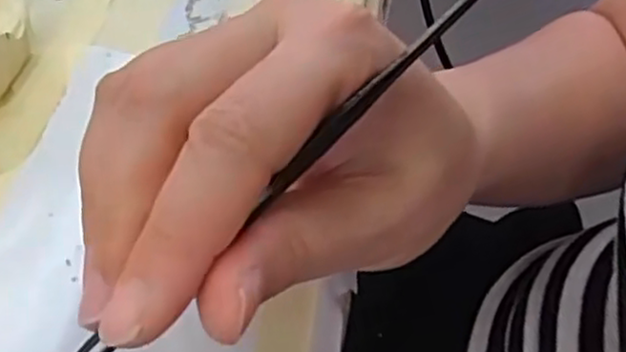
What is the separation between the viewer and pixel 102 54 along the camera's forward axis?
25.9 cm

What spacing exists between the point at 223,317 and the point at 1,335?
0.092 metres

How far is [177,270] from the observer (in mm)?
132

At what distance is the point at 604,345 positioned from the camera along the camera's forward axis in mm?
277

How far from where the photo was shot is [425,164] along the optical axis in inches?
7.04

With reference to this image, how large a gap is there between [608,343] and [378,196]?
5.79 inches

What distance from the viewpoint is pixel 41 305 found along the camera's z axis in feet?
0.652

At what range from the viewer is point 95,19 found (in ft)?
0.884

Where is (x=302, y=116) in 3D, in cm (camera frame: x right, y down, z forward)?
(-0.3, -1.2, 14.3)

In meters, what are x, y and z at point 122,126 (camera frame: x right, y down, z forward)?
(-0.041, -0.011, 0.146)

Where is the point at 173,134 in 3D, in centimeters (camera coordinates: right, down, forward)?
(-2.9, -0.9, 14.3)

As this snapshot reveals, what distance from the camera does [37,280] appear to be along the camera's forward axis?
0.203 m

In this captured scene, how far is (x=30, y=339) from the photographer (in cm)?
19.3

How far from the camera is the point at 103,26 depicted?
269 millimetres

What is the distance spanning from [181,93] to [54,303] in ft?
0.296
